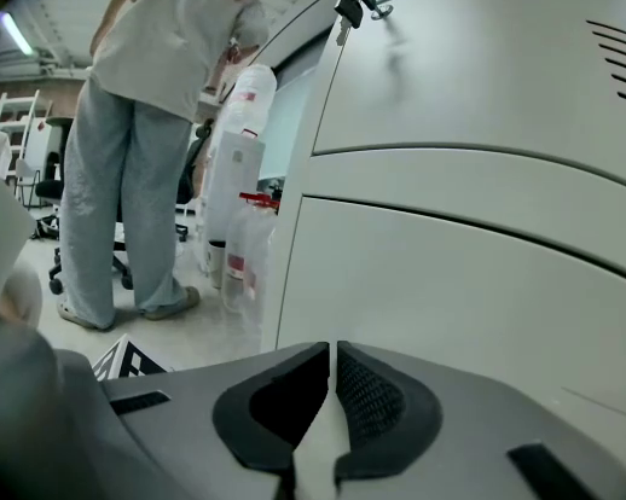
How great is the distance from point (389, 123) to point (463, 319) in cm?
12.7

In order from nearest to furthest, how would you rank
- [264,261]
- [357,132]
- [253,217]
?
[357,132] → [264,261] → [253,217]

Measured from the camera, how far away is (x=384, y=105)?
0.341ft

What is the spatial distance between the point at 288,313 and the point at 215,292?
856 mm

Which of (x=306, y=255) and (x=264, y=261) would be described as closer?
(x=306, y=255)

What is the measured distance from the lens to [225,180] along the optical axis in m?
1.020

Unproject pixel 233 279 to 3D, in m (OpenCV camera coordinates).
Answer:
(-0.364, 0.135, 0.811)

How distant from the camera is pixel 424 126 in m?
0.085

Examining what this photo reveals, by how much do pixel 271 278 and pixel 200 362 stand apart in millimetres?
500

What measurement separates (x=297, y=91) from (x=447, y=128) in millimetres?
2371

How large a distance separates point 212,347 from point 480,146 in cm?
73.1

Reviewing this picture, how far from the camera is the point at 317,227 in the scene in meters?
0.151

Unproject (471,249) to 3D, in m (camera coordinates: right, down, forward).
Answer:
(0.077, 0.000, 0.071)

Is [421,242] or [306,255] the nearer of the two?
[421,242]

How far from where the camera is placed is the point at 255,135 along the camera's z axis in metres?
1.087

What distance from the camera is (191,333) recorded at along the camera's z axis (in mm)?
569

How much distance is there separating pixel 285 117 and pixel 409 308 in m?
2.326

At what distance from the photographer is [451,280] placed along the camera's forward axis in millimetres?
78

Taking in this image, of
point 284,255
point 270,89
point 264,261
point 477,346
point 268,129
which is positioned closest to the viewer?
point 477,346

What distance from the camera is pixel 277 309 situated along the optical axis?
0.611 ft

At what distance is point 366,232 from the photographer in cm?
11.6

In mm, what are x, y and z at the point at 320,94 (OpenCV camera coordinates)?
(5, -157, 153)

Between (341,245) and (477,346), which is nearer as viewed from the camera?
(477,346)
